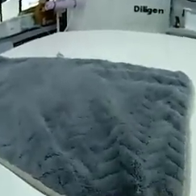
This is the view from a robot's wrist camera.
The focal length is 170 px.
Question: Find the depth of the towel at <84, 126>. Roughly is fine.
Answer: 0.20 m

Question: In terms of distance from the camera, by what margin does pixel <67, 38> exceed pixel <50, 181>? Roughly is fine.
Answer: 0.73 m

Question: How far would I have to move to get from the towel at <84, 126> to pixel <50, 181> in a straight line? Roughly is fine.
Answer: 0.08 m

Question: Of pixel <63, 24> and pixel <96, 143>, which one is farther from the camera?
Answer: pixel <63, 24>

